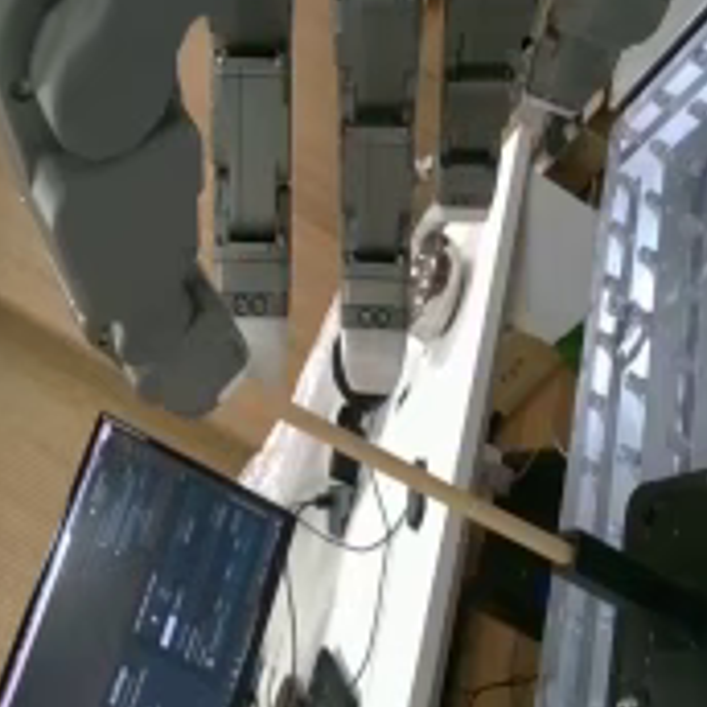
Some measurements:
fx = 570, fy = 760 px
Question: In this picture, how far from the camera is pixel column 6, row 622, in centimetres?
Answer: ~220.9 centimetres.

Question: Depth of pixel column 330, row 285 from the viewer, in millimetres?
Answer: ~2744 millimetres.

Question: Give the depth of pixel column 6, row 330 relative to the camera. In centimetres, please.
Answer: ~244.2 centimetres.

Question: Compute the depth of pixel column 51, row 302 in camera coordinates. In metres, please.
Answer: ~2.479 metres.

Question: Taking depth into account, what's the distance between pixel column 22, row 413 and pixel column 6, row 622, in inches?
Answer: ~25.1 inches.

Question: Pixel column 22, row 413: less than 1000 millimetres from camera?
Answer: No.

